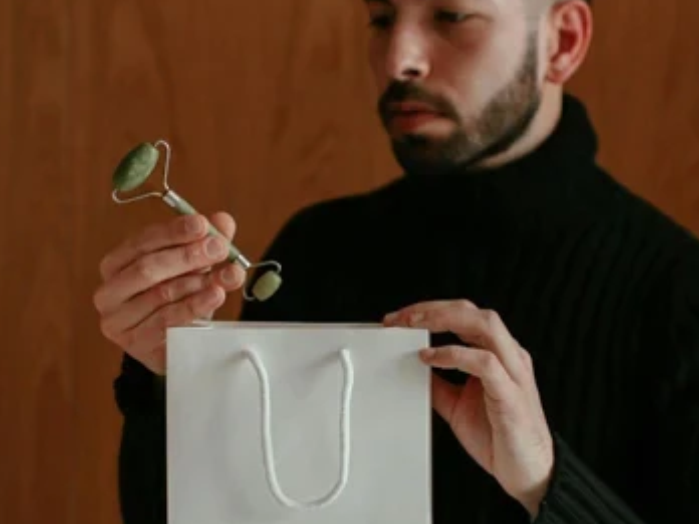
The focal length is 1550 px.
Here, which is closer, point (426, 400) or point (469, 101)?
point (426, 400)

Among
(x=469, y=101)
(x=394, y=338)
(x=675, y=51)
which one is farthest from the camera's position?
(x=675, y=51)

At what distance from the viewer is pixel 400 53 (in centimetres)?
165

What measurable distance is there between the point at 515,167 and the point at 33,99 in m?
0.75

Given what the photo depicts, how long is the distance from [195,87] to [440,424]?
0.72 m

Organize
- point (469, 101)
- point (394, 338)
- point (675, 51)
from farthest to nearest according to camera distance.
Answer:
point (675, 51)
point (469, 101)
point (394, 338)

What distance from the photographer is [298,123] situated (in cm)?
206

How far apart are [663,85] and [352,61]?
403 mm

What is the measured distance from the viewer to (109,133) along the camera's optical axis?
2.09 metres

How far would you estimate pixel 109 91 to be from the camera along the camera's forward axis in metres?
2.09

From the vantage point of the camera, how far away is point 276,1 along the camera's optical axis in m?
2.05

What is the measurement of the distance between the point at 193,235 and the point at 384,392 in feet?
0.68

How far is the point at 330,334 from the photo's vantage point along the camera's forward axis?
112cm

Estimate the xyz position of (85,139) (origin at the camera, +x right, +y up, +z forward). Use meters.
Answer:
(-0.35, 0.16, 2.10)

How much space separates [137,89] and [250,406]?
3.36 ft

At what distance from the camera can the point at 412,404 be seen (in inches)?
44.2

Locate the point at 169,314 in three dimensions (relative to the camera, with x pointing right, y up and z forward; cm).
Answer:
(-15, -4, 127)

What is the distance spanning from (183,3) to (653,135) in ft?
2.09

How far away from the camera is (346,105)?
205cm

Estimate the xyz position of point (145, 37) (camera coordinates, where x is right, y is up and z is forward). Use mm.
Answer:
(-269, 297, 2075)

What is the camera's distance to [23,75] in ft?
6.89

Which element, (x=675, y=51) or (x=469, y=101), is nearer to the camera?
(x=469, y=101)

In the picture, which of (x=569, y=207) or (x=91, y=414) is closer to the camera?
(x=569, y=207)
